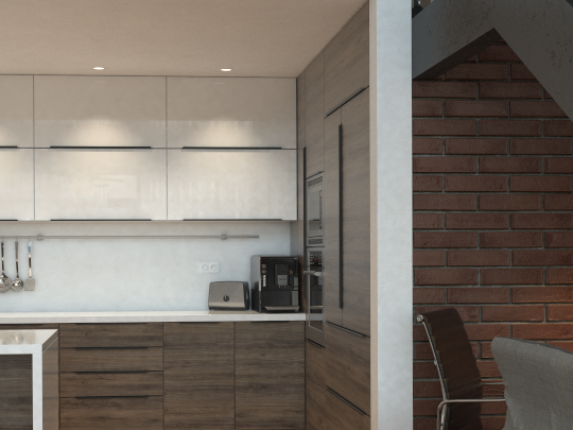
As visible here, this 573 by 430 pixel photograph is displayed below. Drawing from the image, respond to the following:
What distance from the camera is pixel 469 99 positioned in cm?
432

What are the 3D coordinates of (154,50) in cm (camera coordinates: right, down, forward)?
(-76, -94, 539)

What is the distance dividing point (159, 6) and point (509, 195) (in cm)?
184

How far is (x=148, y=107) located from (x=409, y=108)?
239 cm

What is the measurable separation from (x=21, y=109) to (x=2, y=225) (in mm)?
822

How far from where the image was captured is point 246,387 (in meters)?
5.91

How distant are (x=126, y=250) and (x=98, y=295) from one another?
37cm

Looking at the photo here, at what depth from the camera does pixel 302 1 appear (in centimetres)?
442

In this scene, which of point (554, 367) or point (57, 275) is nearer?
point (554, 367)

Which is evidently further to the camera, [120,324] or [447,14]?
[120,324]

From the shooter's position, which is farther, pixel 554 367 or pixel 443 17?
pixel 443 17

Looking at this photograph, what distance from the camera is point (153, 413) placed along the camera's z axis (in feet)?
19.0

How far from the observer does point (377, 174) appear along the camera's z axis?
4224mm

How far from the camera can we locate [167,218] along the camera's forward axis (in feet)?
20.2

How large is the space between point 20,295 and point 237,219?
1571 mm

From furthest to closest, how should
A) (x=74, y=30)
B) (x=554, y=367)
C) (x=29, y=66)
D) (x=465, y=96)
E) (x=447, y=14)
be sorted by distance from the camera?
(x=29, y=66) → (x=74, y=30) → (x=465, y=96) → (x=447, y=14) → (x=554, y=367)

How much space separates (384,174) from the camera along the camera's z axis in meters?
4.23

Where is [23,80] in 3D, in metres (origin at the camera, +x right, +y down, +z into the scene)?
(-1.70, -0.87, 6.02)

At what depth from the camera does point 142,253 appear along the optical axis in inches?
253

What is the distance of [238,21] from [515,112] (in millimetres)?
1433

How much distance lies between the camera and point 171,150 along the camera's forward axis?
20.2 feet

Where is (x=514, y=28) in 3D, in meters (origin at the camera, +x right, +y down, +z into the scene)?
(0.73, -0.60, 3.14)

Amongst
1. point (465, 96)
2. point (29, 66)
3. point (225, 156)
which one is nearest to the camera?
point (465, 96)
